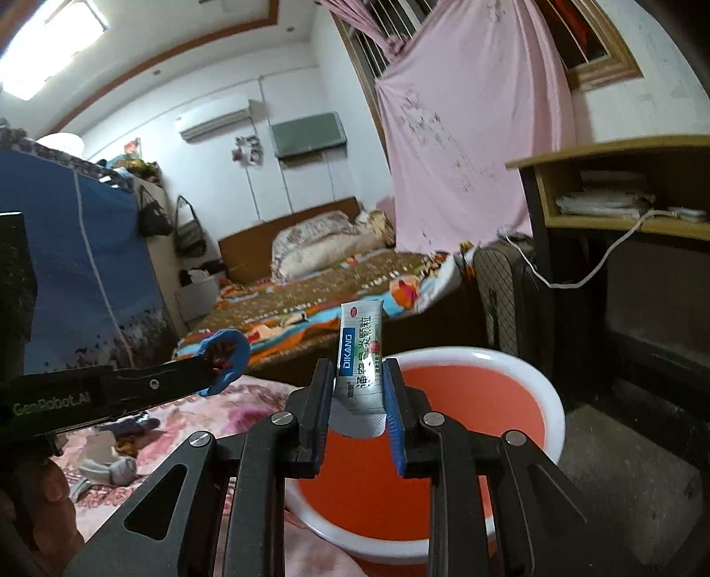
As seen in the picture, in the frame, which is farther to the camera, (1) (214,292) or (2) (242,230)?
(2) (242,230)

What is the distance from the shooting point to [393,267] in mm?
1319

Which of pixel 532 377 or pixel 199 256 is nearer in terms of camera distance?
pixel 532 377

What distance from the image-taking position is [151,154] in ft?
6.731

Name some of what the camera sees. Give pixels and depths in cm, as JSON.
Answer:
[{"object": "white sachet", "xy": [360, 351], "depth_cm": 12.4}]

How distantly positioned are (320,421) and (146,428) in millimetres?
270

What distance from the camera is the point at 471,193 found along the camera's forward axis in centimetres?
110.7

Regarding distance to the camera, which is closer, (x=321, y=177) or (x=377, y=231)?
(x=377, y=231)

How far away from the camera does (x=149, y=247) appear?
1.676 metres

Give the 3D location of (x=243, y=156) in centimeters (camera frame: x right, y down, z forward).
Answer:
(-108.9, -140.2, 233.2)

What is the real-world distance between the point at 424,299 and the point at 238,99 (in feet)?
9.051

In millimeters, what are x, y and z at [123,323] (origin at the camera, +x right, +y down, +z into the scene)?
(-1221, 145, 1077)

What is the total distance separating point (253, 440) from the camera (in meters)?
0.067

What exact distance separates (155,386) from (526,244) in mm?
800

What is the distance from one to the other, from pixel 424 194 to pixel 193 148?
7.817ft

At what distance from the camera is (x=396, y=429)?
76 millimetres

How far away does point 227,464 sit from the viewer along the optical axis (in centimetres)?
6.3

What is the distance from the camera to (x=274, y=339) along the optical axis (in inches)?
28.59
